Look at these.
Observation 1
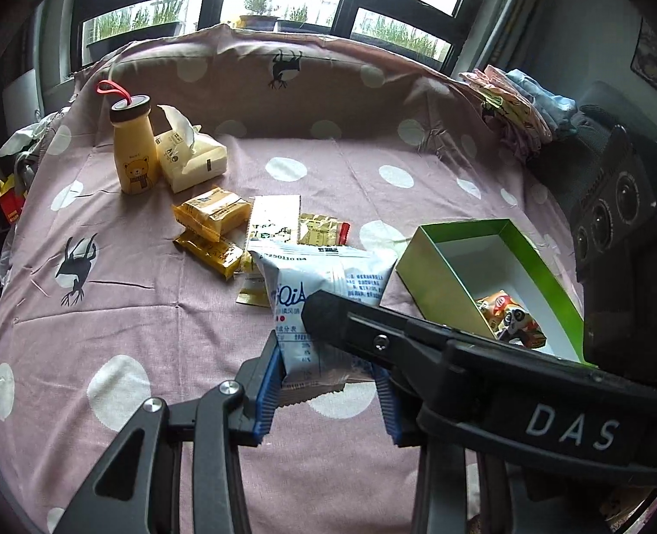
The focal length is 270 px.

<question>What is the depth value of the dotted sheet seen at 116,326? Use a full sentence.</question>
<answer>From where the picture was taken, the dotted sheet seen at 116,326 is about 19.1 centimetres away.</answer>
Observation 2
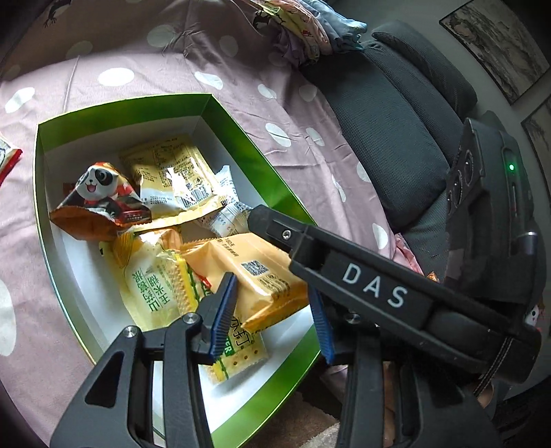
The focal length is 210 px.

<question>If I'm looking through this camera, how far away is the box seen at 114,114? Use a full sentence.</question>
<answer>The box seen at 114,114 appears at a camera distance of 13.2 centimetres.</answer>
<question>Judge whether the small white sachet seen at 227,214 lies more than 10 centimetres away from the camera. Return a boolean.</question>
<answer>true</answer>
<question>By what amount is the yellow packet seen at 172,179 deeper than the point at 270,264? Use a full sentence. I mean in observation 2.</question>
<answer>Along the optical axis, the yellow packet seen at 172,179 is offset behind the point at 270,264 by 5.9 centimetres.</answer>
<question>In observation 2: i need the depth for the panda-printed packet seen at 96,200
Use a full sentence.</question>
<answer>From where the picture was taken, the panda-printed packet seen at 96,200 is about 10.5 centimetres away.</answer>
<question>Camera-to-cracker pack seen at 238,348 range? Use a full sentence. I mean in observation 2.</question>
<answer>The cracker pack seen at 238,348 is at a depth of 14.3 centimetres.</answer>
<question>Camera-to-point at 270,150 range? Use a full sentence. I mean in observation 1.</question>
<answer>The point at 270,150 sits 43.0 centimetres from the camera.</answer>
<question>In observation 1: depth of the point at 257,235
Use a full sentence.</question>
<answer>In camera coordinates, the point at 257,235 has a depth of 25.7 centimetres.</answer>
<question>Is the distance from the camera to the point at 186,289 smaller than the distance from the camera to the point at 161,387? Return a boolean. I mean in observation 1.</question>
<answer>false</answer>
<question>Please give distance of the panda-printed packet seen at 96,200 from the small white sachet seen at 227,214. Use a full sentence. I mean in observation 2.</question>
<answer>The straight-line distance between the panda-printed packet seen at 96,200 and the small white sachet seen at 227,214 is 11.0 centimetres.</answer>
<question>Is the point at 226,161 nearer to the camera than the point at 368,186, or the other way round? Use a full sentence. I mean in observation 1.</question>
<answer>Of the point at 226,161 and the point at 368,186, the one nearer the lens is the point at 226,161.</answer>
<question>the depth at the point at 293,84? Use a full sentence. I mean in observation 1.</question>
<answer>The depth at the point at 293,84 is 45.3 centimetres.</answer>
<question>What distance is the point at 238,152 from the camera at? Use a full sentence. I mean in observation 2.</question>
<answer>The point at 238,152 has a depth from the camera of 21.6 centimetres.</answer>
